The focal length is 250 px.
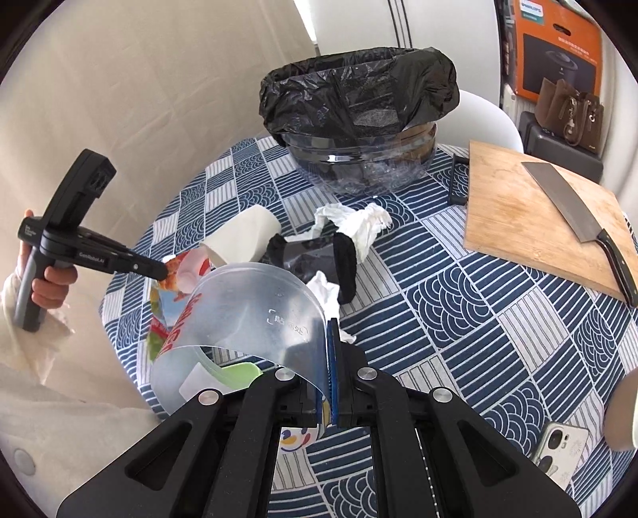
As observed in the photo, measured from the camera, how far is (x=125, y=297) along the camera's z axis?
0.37 m

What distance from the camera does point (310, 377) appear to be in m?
0.08

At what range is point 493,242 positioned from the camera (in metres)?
0.22

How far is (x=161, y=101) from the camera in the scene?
1.694 feet

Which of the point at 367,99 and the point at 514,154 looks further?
the point at 514,154

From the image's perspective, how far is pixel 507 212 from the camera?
9.30 inches

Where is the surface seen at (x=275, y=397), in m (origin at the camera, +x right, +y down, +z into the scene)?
(-0.013, 0.042, 0.069)

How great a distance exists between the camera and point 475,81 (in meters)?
0.78

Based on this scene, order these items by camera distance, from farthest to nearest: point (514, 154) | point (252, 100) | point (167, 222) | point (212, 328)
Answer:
point (252, 100) → point (167, 222) → point (514, 154) → point (212, 328)

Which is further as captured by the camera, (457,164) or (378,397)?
(457,164)

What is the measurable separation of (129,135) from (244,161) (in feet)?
1.31

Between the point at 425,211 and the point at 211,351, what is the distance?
0.32 m

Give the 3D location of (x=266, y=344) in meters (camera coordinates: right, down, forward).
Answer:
(-0.018, 0.028, 0.084)

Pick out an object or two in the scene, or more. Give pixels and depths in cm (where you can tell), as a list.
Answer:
- cleaver [574, 211]
- white chair [491, 120]: 34.9 cm
- clear plastic cup [247, 319]
- wooden cutting board [530, 215]
- black bag [359, 100]: 19.8 cm
- phone [560, 448]

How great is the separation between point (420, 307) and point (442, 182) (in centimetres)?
20.5

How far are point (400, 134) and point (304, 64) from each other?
0.24 m

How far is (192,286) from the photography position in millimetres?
249

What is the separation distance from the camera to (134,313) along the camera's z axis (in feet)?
1.09
